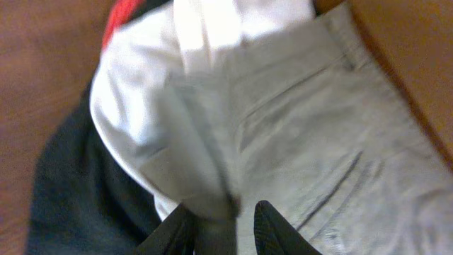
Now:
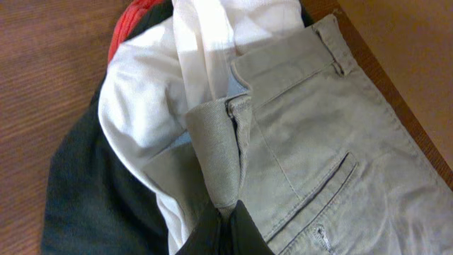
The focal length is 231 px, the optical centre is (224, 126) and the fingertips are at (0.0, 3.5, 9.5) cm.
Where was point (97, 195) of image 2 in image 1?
[88, 198]
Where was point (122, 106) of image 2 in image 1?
[117, 100]
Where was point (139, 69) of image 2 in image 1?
[136, 59]
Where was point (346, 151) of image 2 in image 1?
[359, 150]
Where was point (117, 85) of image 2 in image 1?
[112, 76]
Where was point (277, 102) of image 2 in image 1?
[284, 97]
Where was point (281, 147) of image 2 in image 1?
[289, 146]
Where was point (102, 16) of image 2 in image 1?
[95, 2]
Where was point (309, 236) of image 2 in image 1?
[323, 242]
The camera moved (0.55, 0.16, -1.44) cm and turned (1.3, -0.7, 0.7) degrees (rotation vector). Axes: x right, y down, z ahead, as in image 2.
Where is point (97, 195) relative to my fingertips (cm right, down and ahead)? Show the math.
In image 1: (88, 198)
Lens distortion: small
Corrected for the turn = (88, 198) rotated by (-1.3, 0.7, -0.7) degrees = (92, 205)
Parallax in y = 205 − 195 = 10 px
Pixels from centre = 205 − 126 = 79 px
Depth = (focal length × move down − pixels from centre × move ahead) / parallax = (231 × 0.16 − 79 × (-1.44)) / 10 = (36.96 − (-113.76)) / 10 = 150.72 / 10 = 15.1 cm
Right of the camera = (x − centre x) × depth / focal length = (97 − 224) × 15.1 / 231 = -8.3 cm
Down from the camera = (y − centre y) × depth / focal length = (195 − 126) × 15.1 / 231 = 4.5 cm
From the fingertips = (right, down, depth) − fingertips = (-8.3, 4.5, 15.1) − (0.0, 3.5, 9.5) = (-8.3, 1.0, 5.6) cm
Between the fingers? no
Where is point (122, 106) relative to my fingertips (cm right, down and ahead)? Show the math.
In image 1: (117, 100)
Lens distortion: small
Corrected for the turn = (117, 100) rotated by (-1.3, 0.7, -0.7) degrees = (120, 107)
Parallax in x = 120 − 122 = -2 px, too small to triangulate
Depth ≈ 14.3 cm
Right of the camera = (x − centre x) × depth / focal length = (122 − 224) × 14.3 / 231 = -6.3 cm
Down from the camera = (y − centre y) × depth / focal length = (106 − 126) × 14.3 / 231 = -1.2 cm
From the fingertips = (right, down, depth) − fingertips = (-6.3, -1.2, 14.3) − (0.0, 3.5, 9.5) = (-6.3, -4.7, 4.8) cm
Between the fingers? no
